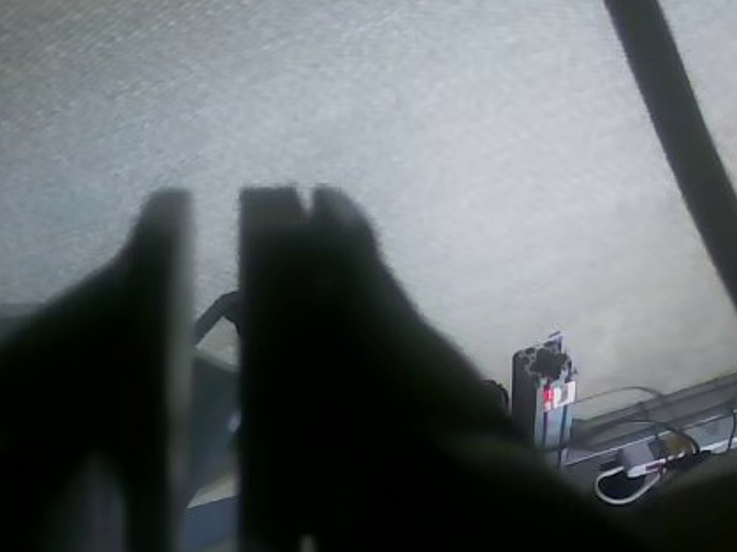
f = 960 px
### Find the depth of the spot at pixel (65, 43).
A) 0.719 m B) 0.478 m
A) 0.719 m

### What's the depth of the spot at pixel (370, 27) in this frame?
A) 0.796 m B) 0.337 m C) 0.518 m
A) 0.796 m

### Report the point-to-point distance between the spot at pixel (262, 6) and the spot at pixel (370, 27).
A) 0.214 m B) 0.319 m C) 0.096 m D) 0.143 m
C) 0.096 m

### Find the depth of the spot at pixel (310, 125).
A) 1.630 m B) 0.235 m C) 0.855 m D) 0.448 m
C) 0.855 m

### What depth does the camera see the spot at pixel (359, 48) at?
A) 0.476 m B) 0.808 m
B) 0.808 m

### Give the depth of the spot at pixel (178, 57) relative to the camera.
A) 0.494 m B) 0.761 m C) 0.320 m D) 0.208 m
B) 0.761 m

